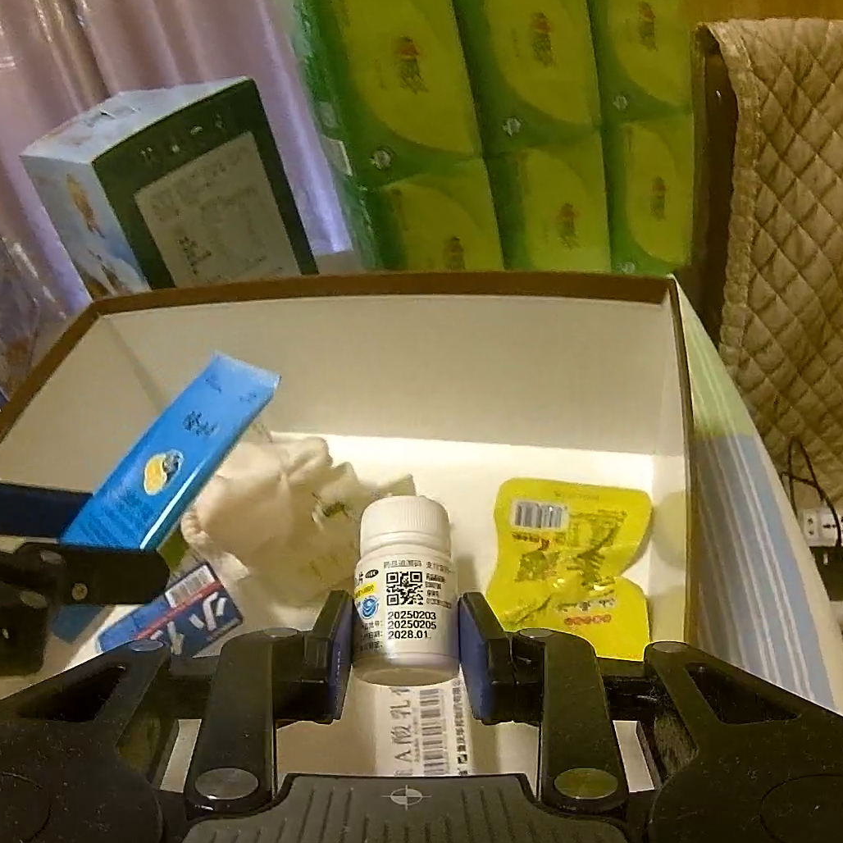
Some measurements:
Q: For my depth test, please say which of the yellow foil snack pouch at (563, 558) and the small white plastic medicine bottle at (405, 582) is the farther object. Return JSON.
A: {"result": "yellow foil snack pouch"}
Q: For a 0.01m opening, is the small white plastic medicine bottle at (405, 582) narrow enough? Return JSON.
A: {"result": false}
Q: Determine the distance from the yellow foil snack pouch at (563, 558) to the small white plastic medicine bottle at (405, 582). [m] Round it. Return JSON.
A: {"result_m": 0.17}
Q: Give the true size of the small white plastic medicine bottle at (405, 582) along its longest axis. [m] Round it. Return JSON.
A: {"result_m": 0.04}
